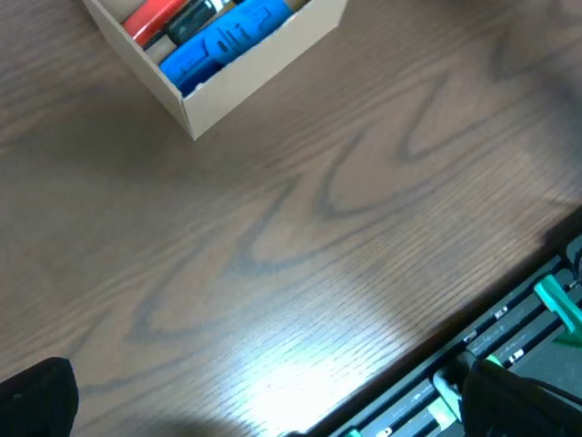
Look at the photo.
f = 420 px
finger-to-highlighter @ (234, 32) gap: 0.369 m.
